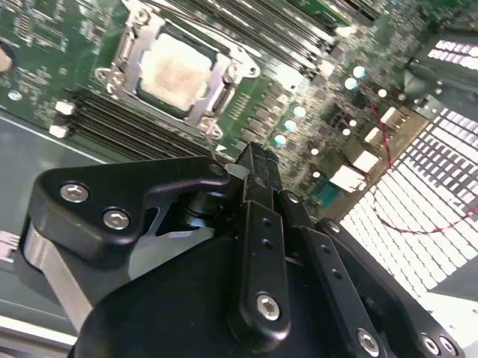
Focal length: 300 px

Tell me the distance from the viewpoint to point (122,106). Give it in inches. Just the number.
8.9
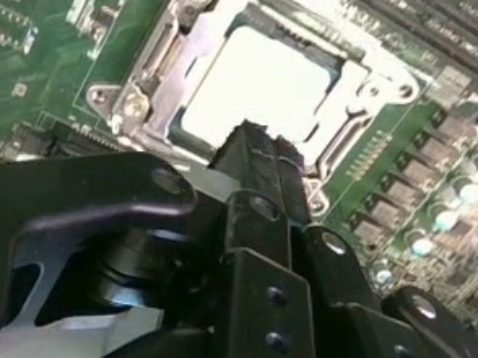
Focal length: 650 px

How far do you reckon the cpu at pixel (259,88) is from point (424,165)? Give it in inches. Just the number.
2.8
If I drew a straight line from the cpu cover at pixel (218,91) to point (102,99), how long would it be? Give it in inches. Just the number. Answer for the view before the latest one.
3.4
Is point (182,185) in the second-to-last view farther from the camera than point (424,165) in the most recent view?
No
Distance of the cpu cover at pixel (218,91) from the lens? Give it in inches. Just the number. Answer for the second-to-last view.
8.5
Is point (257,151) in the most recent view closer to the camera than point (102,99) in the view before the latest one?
Yes
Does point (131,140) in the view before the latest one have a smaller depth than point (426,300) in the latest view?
No
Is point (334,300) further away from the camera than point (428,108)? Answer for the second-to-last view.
No
